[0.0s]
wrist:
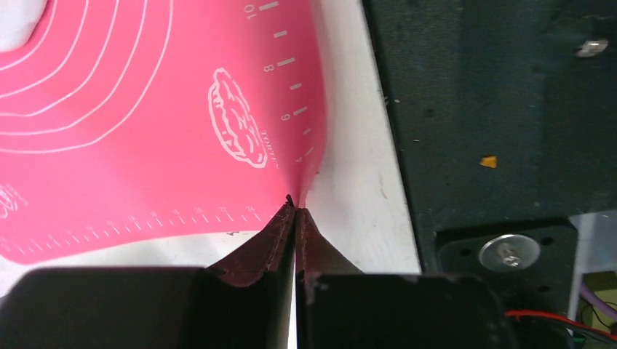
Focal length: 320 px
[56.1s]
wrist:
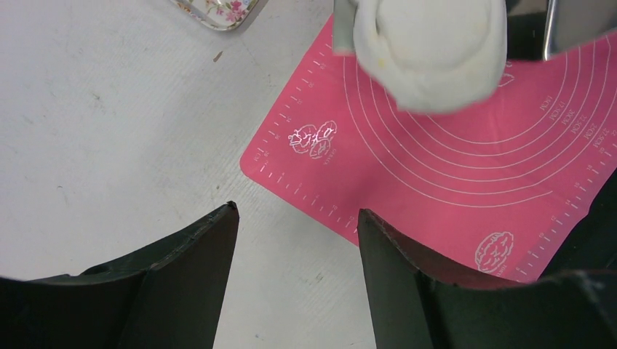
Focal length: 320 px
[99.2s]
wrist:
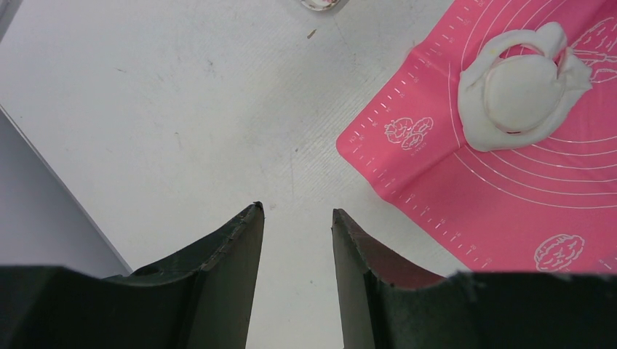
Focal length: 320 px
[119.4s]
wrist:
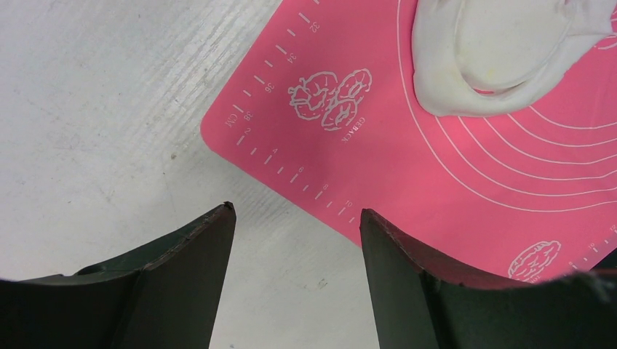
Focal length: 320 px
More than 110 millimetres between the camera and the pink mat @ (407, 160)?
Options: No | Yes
Yes
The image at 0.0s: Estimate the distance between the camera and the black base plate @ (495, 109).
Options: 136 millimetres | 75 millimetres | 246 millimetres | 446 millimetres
136 millimetres
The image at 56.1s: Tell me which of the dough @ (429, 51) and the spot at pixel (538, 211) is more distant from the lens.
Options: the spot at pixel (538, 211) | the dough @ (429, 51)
the spot at pixel (538, 211)
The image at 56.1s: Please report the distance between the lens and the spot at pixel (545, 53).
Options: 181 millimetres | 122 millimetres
181 millimetres
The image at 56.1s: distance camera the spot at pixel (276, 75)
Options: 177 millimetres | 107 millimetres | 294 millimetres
294 millimetres
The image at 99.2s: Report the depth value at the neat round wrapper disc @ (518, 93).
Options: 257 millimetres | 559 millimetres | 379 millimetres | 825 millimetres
257 millimetres
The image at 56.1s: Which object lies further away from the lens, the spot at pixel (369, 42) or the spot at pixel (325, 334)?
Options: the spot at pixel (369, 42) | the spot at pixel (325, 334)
the spot at pixel (325, 334)
